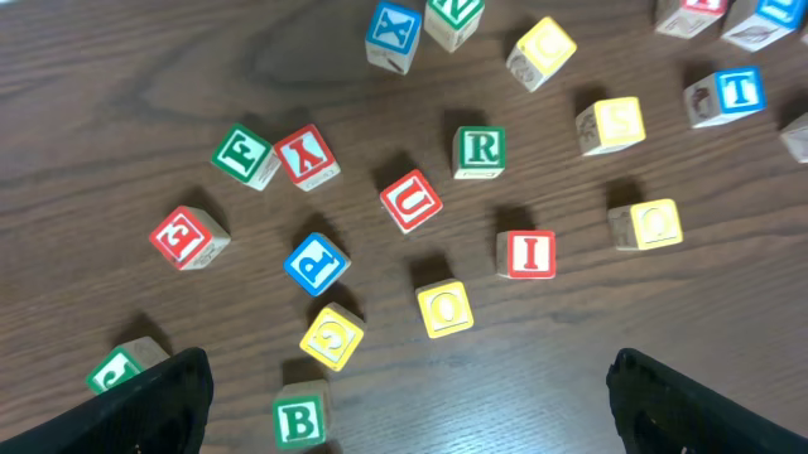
Query: Sweeping across the picture rightward, which of the yellow-faced cube at (442, 296) or the wooden cube at (190, 237) gets touched first?
Result: the wooden cube
Query: If the gripper ignored the item closer to the image's bottom edge, which of the green-marked cube at (481, 143) or the wooden cube at (190, 237) would it pick?
Result: the green-marked cube
Query: Sweeping a sheet leftward across the whole view, which ends up covered last: the yellow-faced cube at (442, 296) or the wooden cube at (190, 237)?
Result: the wooden cube
